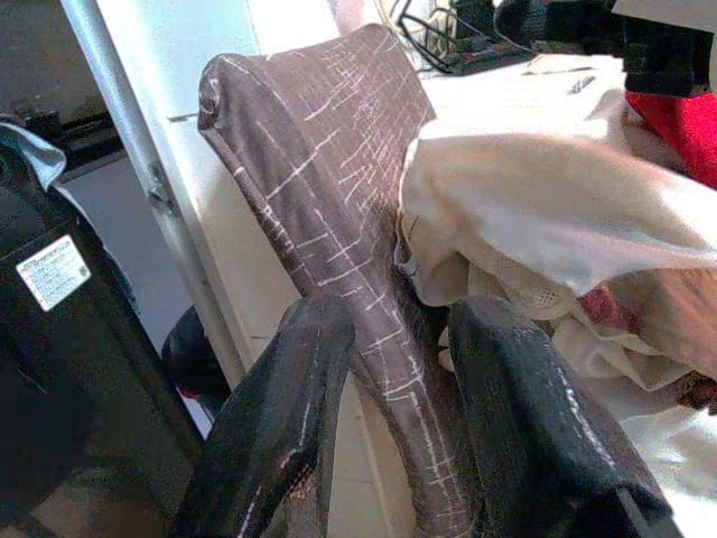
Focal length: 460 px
How far off is point (270, 94) from whoever took this picture? (in millimetres)
Answer: 288
Quick one: point (396, 147) nearer the lens than point (548, 302)? Reply YES or NO.
Answer: NO
distance camera point (185, 75)
(in millimetres)
Answer: 422
Let me know the depth of point (259, 91). (in millimetres)
Answer: 285
In the actual world, point (396, 147) is how far from point (457, 167)? (in millimetres)
Answer: 183
How far away from the viewer does point (457, 167) sit? (in millimetres)
Answer: 297
